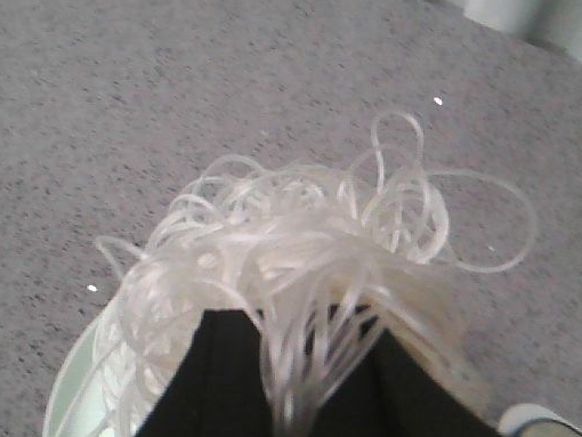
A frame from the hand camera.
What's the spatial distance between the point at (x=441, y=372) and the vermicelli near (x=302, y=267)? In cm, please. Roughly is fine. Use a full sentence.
As the crow flies, the point at (x=441, y=372) to the vermicelli near (x=302, y=267) is 4 centimeters.
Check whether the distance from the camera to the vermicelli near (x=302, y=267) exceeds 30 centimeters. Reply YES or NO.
NO
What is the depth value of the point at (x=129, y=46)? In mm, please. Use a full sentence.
The range from the camera to the point at (x=129, y=46) is 485 millimeters.
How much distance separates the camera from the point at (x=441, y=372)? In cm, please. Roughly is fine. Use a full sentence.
Looking through the camera, the point at (x=441, y=372) is about 13 centimeters away.
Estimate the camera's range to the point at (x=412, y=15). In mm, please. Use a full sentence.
From the lens, the point at (x=412, y=15) is about 508 millimeters away.
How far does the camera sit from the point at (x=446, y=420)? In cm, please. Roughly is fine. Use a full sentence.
In camera coordinates, the point at (x=446, y=420) has a depth of 8 centimeters.
